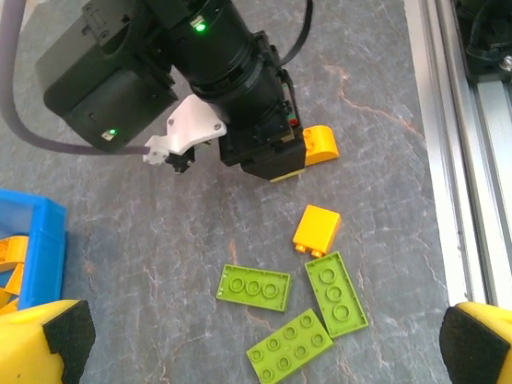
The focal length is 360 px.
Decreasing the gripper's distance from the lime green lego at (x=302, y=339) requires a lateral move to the right.
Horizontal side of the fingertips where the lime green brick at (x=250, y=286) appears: left
